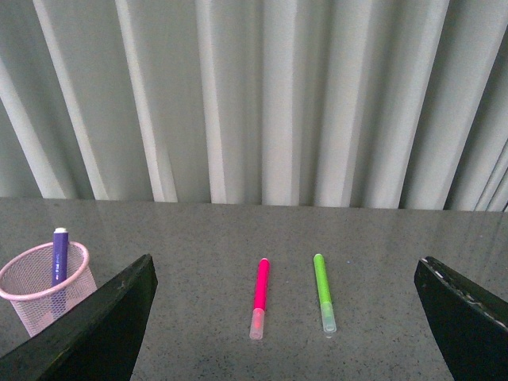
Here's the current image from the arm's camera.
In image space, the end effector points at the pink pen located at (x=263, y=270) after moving down.
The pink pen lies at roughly 0.46 meters from the camera.
